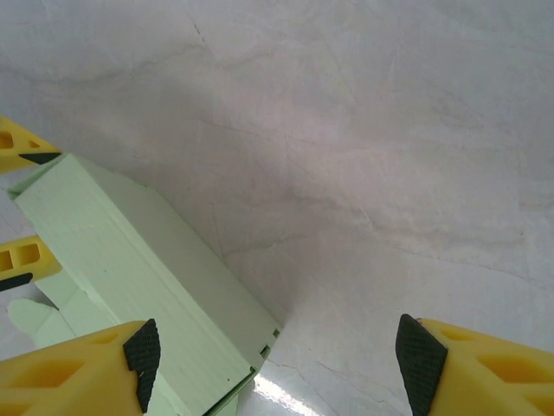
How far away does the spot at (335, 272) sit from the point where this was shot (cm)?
24.1
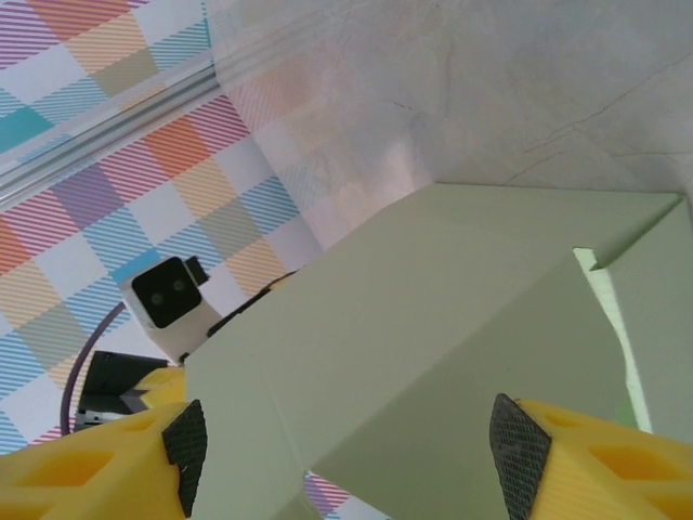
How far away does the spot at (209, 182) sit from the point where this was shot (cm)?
77.7
